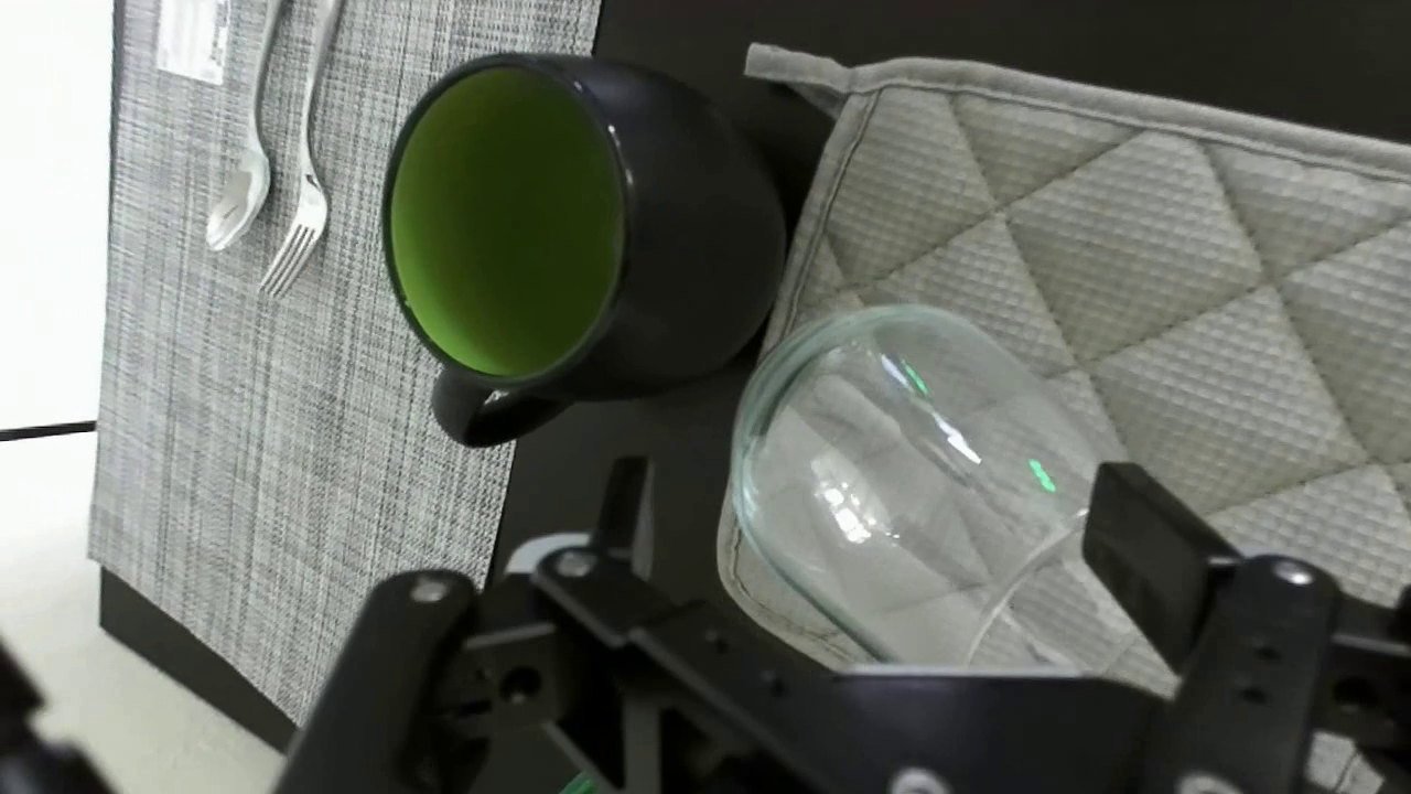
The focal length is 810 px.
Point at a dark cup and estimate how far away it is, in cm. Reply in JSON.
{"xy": [693, 231], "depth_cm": 21.4}
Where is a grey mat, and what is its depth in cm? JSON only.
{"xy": [1159, 244], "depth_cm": 23.2}
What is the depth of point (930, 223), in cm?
26.1
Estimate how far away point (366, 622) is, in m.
0.102
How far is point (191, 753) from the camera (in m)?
0.483
